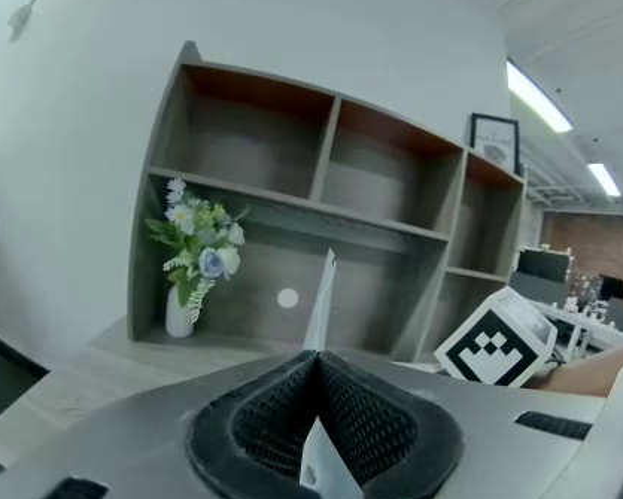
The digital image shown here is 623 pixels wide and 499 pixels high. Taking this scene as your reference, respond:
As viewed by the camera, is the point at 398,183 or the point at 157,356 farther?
the point at 398,183

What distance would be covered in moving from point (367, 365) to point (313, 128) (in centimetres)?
51.8

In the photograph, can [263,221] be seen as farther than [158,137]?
Yes

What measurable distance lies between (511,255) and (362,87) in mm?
606

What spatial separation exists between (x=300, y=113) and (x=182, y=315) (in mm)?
511

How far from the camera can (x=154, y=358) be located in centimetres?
35.1

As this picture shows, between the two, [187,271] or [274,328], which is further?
[274,328]

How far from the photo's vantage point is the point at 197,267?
0.322 metres

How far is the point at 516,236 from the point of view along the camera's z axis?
0.493 meters

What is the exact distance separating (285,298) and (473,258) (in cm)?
58.5

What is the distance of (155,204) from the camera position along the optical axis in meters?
0.381

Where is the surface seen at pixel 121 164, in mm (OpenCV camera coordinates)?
(-457, -201, 426)

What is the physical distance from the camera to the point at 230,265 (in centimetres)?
35.3

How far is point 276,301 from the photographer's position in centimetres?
53.6

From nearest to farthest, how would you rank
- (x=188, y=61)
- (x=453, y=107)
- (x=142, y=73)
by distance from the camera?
(x=188, y=61) → (x=142, y=73) → (x=453, y=107)

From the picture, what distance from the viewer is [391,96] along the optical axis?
508 millimetres

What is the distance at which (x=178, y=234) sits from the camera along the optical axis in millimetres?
344

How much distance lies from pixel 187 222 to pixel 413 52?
2.468 feet

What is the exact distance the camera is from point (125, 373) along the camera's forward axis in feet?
0.954

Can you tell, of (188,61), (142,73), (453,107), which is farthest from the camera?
(453,107)

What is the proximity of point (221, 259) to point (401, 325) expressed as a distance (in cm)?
47.2

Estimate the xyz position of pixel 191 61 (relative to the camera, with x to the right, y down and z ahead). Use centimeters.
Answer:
(-22.3, -34.5, 31.1)

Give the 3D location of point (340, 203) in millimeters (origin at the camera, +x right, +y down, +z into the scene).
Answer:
(70, -110, 527)
